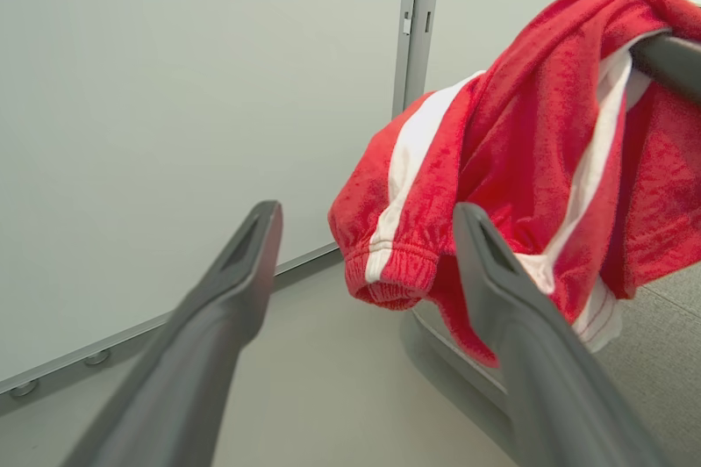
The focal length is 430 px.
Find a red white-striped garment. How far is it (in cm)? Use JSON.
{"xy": [497, 146], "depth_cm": 17.1}
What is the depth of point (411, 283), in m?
0.15
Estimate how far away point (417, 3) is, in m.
0.75
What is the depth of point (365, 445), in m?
0.59
